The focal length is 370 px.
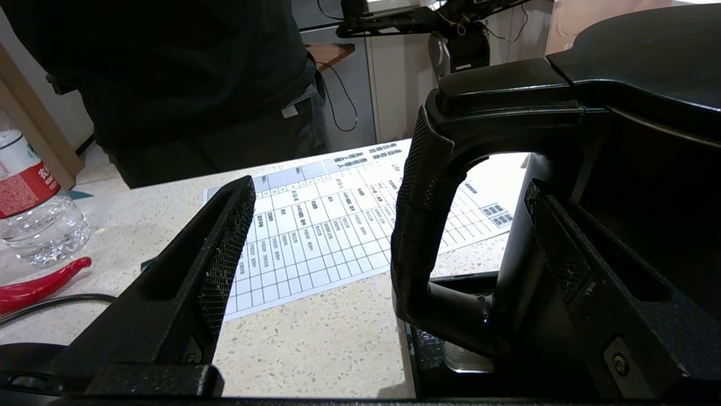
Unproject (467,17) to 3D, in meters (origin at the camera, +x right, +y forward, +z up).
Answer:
(0.343, 1.170, 0.607)

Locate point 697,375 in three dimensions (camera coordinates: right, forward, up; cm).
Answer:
(5.4, 5.8, -2.7)

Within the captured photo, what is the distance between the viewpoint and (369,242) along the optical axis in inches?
13.26

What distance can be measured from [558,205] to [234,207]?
9.2cm

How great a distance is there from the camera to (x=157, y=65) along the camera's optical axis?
437 millimetres

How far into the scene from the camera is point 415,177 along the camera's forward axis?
0.13 metres

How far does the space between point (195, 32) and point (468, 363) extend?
17.62 inches

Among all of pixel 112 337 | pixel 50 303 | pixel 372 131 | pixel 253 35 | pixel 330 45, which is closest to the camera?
pixel 112 337

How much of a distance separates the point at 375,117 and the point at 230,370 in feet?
5.25

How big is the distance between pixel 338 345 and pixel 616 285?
0.21 meters

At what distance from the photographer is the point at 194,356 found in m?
0.07

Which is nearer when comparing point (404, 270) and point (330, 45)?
point (404, 270)

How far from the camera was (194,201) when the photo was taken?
42.3 cm

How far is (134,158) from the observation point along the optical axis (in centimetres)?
50.7

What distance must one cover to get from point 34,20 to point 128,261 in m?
0.28

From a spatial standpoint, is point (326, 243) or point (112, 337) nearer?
point (112, 337)

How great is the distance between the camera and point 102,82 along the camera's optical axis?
44.2cm

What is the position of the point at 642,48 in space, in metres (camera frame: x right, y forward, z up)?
(0.089, 0.115, 0.050)

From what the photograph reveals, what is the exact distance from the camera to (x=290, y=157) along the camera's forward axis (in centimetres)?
58.2

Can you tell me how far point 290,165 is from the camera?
463 millimetres

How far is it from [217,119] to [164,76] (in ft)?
0.26

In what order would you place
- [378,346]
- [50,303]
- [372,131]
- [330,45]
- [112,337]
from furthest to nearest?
[372,131] → [330,45] → [50,303] → [378,346] → [112,337]

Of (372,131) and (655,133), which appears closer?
(655,133)
